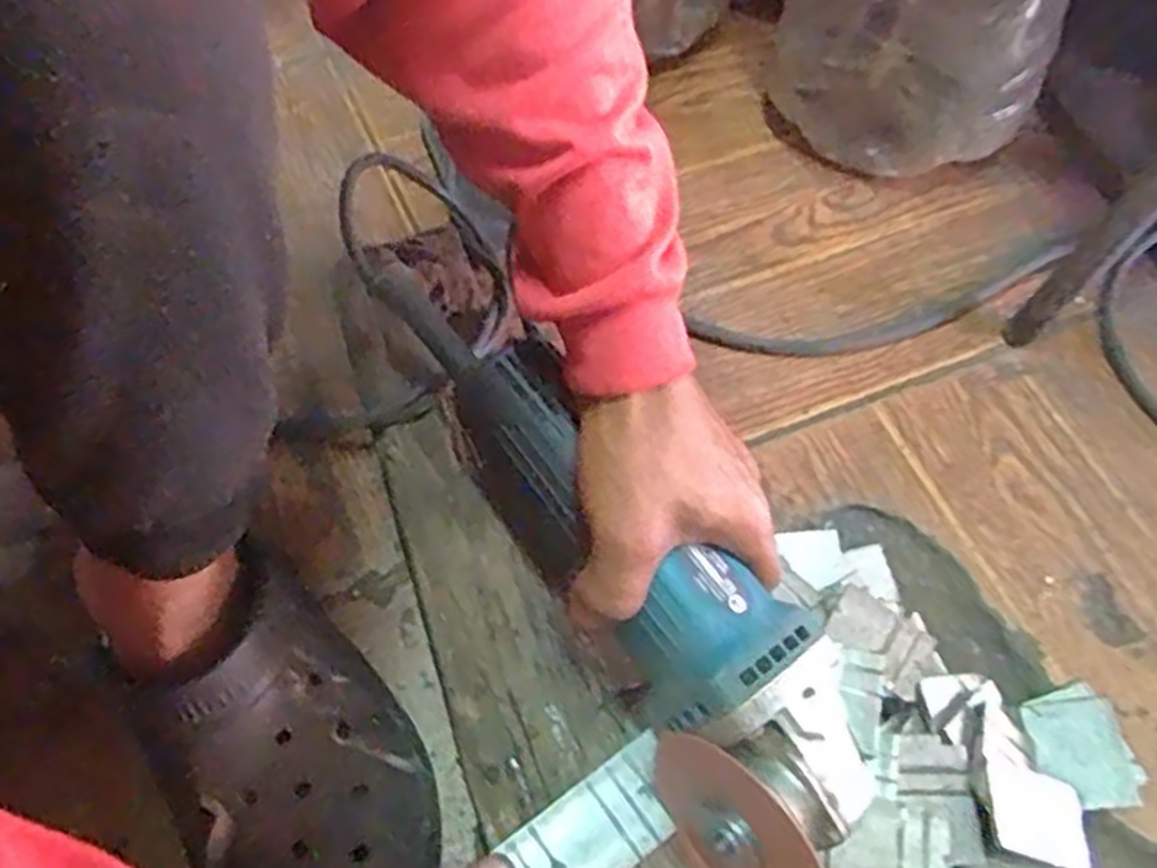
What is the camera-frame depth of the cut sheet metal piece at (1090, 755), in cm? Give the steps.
Opposite edges: (1053, 690), (1114, 811)
Physical span parallel to the image plane ≈ 6.7 cm
Span in pixels = √((1114 - 1053)² + (811 - 690)²) = 136 px
Focal length ≈ 920 px
Distance from the camera = focal length · physical span / span in pixels = 920 · 6.7 / 136 = 45.3 cm
